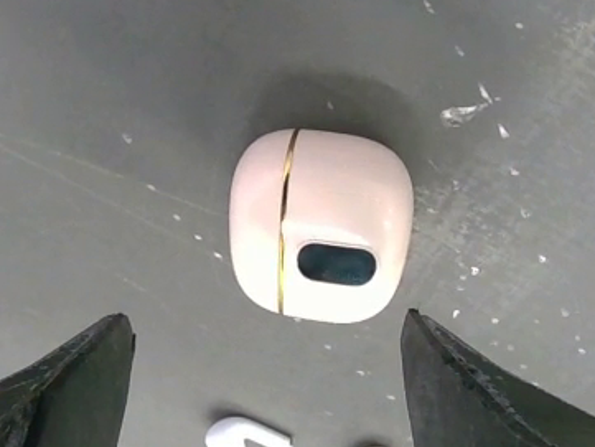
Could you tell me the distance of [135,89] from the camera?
0.541 feet

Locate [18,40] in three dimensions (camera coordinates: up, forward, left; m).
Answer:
(0.046, 0.162, 0.071)

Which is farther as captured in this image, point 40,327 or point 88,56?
point 40,327

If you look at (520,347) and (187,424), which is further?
(187,424)

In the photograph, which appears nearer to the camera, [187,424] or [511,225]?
[511,225]

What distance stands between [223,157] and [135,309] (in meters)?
0.073

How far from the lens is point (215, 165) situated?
6.88 inches

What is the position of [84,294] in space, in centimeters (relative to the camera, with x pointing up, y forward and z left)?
(-2.4, 21.6, 7.2)

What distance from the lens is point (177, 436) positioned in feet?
0.847

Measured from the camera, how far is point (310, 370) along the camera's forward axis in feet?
0.716

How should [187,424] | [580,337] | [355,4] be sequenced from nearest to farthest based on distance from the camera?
[355,4] < [580,337] < [187,424]

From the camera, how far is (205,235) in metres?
0.190

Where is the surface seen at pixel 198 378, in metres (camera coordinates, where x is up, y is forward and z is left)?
(-0.056, 0.232, 0.036)

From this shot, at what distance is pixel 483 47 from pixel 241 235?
0.070 metres

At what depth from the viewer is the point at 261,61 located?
154mm

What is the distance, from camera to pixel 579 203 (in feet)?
0.529

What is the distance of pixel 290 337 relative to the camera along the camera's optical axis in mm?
210

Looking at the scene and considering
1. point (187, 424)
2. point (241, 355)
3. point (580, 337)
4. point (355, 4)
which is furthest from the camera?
point (187, 424)

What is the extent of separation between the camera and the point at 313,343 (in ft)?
0.689

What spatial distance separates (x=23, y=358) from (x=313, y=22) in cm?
17.7

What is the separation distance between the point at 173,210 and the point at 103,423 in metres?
0.078

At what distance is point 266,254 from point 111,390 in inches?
1.95

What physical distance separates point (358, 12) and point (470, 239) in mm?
68
